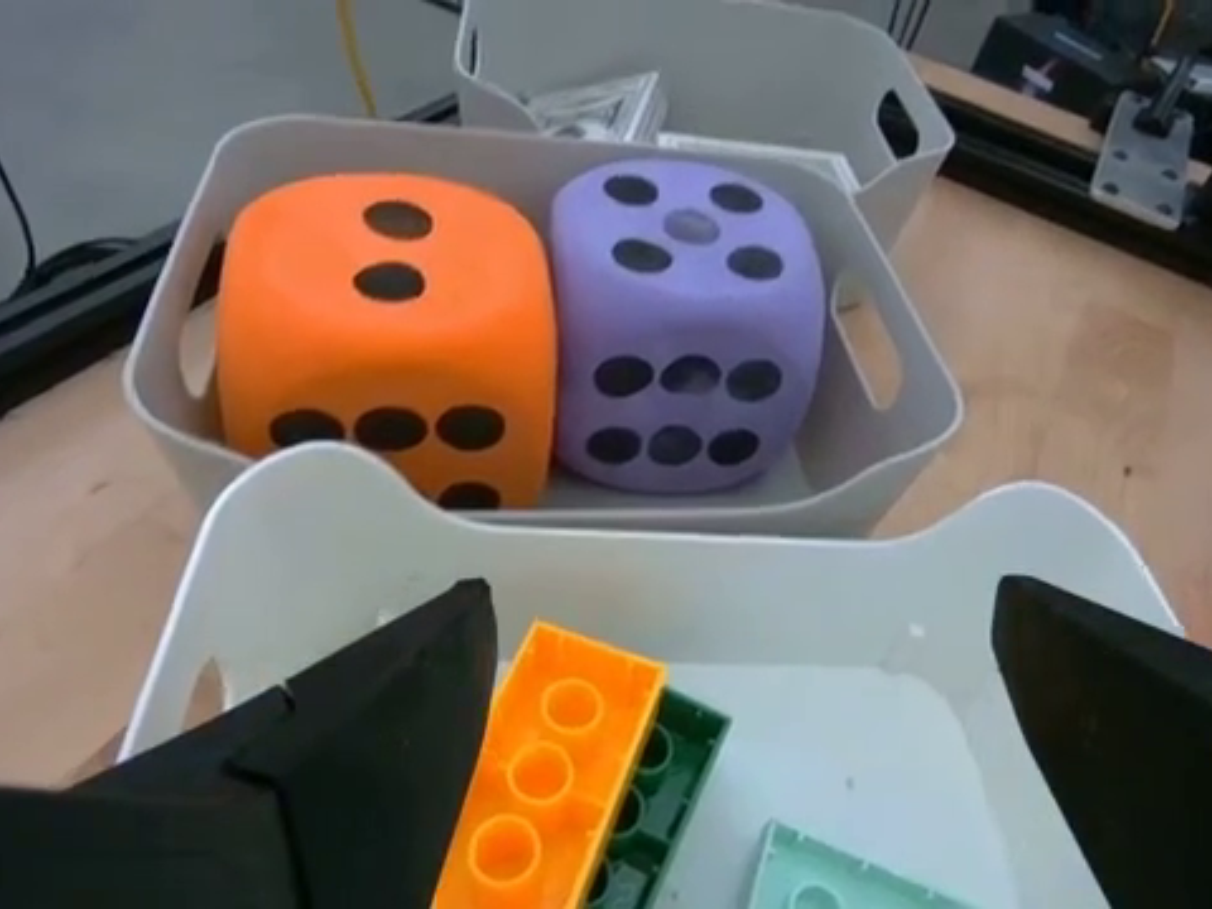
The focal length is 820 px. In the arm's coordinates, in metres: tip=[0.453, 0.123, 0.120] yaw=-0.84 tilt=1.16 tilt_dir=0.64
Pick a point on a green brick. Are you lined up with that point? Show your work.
Green brick: at (665, 771)
Spot straight below the gripper: (628, 863)
Offset right in the picture ~ 0.007 m
Offset up in the picture ~ 0.019 m
Picture right, in the arm's axes = (cos(yaw), sin(yaw)) = (cos(-0.84), sin(-0.84)) = (0.667, -0.745)
Picture up, in the arm's axes = (-sin(yaw), cos(yaw)) = (0.745, 0.667)
Move = offset right * picture right + offset up * picture up = 0.007 * (0.667, -0.745) + 0.019 * (0.745, 0.667) = (0.019, 0.007) m
New position = tip + move = (0.453, 0.123) + (0.019, 0.007) = (0.472, 0.130) m
Length of the move = sqrt(0.019**2 + 0.007**2) = 0.02025 m
Lined up (within 0.02 m)? 0.02025 >= 0.02, so no
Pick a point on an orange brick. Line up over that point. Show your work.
Orange brick: at (546, 753)
Spot straight below the gripper: (628, 863)
Offset right in the picture ~ -0.021 m
Offset up in the picture ~ 0.009 m
Picture right, in the arm's axes = (cos(yaw), sin(yaw)) = (cos(-0.84), sin(-0.84)) = (0.667, -0.745)
Picture up, in the arm's axes = (-sin(yaw), cos(yaw)) = (0.745, 0.667)
Move = offset right * picture right + offset up * picture up = -0.021 * (0.667, -0.745) + 0.009 * (0.745, 0.667) = (-0.007, 0.022) m
New position = tip + move = (0.453, 0.123) + (-0.007, 0.022) = (0.446, 0.145) m
Length of the move = sqrt((-0.007)**2 + 0.022**2) = 0.023 m
Lined up already (within 0.02 m)? 0.023 >= 0.02, so no
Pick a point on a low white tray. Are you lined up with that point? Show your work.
Low white tray: at (609, 544)
Spot straight below the gripper: (628, 863)
Offset right in the picture ~ -0.012 m
Offset up in the picture ~ 0.059 m
Picture right, in the arm's axes = (cos(yaw), sin(yaw)) = (cos(-0.84), sin(-0.84)) = (0.667, -0.745)
Picture up, in the arm's axes = (-sin(yaw), cos(yaw)) = (0.745, 0.667)
Move = offset right * picture right + offset up * picture up = -0.012 * (0.667, -0.745) + 0.059 * (0.745, 0.667) = (0.036, 0.048) m
New position = tip + move = (0.453, 0.123) + (0.036, 0.048) = (0.489, 0.171) m
Length of the move = sqrt(0.036**2 + 0.048**2) = 0.060 m
Lined up (within 0.02 m)? 0.060 >= 0.02, so no
